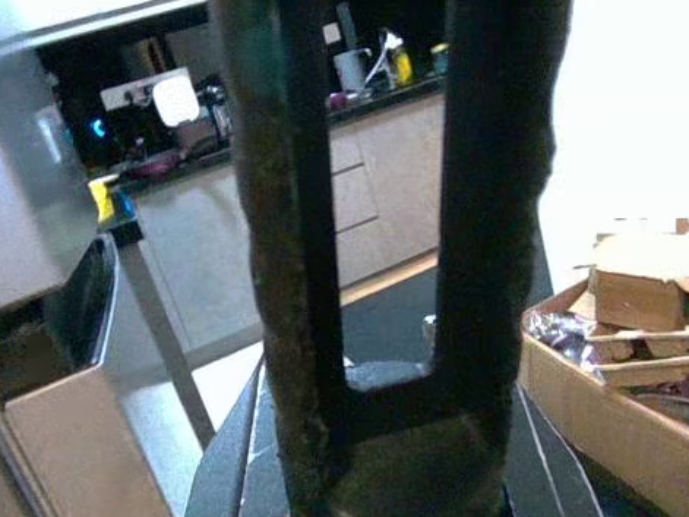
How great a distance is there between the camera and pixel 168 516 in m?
0.371

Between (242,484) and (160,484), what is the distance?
1.114ft

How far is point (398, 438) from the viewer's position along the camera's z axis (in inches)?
2.47

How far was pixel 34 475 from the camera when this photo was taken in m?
0.341

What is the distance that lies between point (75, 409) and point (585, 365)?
3.396 ft

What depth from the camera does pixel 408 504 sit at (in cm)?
6.2

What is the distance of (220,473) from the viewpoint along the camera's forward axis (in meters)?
0.068

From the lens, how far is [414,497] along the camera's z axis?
6.2cm

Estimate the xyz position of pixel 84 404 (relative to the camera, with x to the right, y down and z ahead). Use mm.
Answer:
(-151, 85, 338)

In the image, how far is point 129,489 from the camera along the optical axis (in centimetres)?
35.8

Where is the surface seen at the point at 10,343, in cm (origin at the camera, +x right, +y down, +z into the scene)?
(-18.3, 4.7, 31.9)

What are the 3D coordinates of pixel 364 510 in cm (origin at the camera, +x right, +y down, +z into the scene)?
(0.2, 2.7, 6.3)

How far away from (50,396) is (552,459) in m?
0.330

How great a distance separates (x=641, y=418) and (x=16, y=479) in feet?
3.327

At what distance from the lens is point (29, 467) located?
0.340m

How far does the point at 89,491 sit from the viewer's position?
0.350m

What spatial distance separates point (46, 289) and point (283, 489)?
29.0cm
